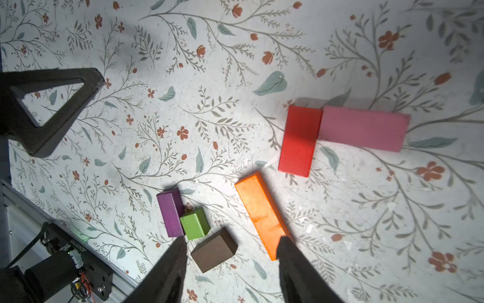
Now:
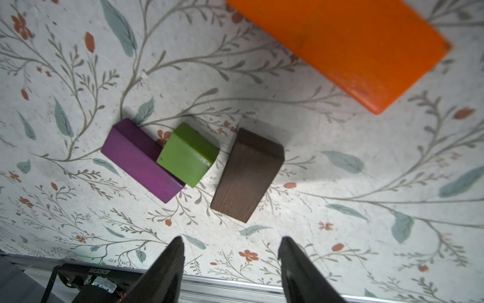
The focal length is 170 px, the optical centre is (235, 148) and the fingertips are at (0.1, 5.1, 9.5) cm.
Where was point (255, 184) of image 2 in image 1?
[217, 257]
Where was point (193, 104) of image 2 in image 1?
[210, 204]
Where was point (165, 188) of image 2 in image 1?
[174, 231]
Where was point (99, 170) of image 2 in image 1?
[142, 194]
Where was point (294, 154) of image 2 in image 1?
[241, 253]
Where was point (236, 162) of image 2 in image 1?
[214, 242]
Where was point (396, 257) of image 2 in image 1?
out of view
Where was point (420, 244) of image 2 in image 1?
out of view
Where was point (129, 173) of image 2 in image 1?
[161, 210]
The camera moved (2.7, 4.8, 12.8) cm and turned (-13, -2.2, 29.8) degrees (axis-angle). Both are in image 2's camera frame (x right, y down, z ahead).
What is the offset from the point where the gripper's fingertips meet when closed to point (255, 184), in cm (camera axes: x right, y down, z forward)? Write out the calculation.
Same point in image 1: (217, 257)
Lens distortion: small, but non-square pixels can throw off triangulation
Depth by eye ≈ 10.6 cm
Right of the camera ≈ 1.3 cm
Down from the camera ≈ 2.1 cm
Offset = (right, down, depth) − fingertips = (1.3, 2.1, 10.6) − (0.1, 5.1, 9.5) = (1.2, -3.0, 1.1) cm
If I closed now, would that point be between the fingertips? no
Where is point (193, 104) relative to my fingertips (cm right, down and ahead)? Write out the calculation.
Same point in image 1: (210, 204)
Lens distortion: small, but non-square pixels can throw off triangulation
Depth by eye ≈ 10.4 cm
Right of the camera ≈ -2.5 cm
Down from the camera ≈ -2.5 cm
Offset = (right, down, depth) − fingertips = (-2.5, -2.5, 10.4) − (0.1, 5.1, 9.5) = (-2.6, -7.6, 0.9) cm
If I closed now, would that point be between the fingertips? no
